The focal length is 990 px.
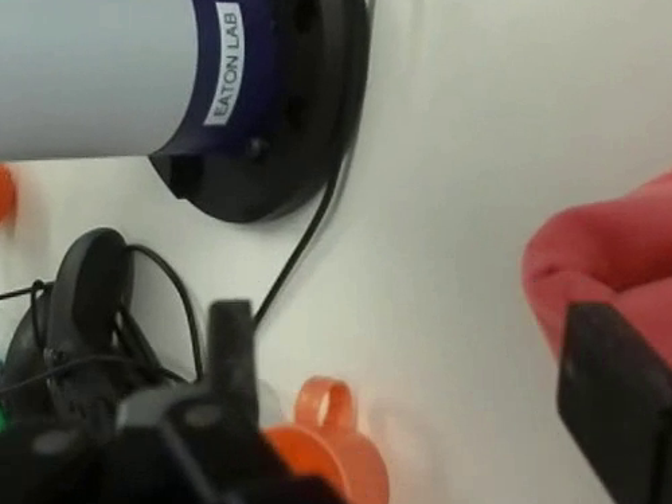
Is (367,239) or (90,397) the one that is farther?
(90,397)

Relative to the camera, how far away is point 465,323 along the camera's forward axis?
39.6 cm

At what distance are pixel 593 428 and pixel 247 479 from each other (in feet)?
0.252

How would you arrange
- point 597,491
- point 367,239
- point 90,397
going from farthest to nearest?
point 90,397 > point 367,239 > point 597,491

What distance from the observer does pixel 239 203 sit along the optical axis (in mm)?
458

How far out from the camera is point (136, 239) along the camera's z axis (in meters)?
0.557

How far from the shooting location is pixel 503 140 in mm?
373

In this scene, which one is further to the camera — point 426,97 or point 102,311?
point 102,311

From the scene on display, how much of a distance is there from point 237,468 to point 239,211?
354 mm

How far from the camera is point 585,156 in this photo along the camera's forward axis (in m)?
0.351

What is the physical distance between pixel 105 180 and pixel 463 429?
0.275m

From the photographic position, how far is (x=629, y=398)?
0.149 metres

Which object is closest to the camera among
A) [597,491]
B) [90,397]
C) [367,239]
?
[597,491]

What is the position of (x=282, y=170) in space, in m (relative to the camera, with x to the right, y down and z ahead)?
(-0.024, -0.036, 0.437)

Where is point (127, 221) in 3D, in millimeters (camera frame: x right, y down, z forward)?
(-121, -18, 561)

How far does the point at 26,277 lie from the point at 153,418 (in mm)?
571

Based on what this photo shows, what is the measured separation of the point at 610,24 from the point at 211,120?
0.166 m

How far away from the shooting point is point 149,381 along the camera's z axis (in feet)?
1.694

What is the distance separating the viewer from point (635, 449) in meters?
0.147

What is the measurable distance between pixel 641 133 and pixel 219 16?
0.567 ft

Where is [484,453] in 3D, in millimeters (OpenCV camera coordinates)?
(57, 79, 398)

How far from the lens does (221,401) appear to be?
12.8cm

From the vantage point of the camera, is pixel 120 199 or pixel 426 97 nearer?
pixel 426 97
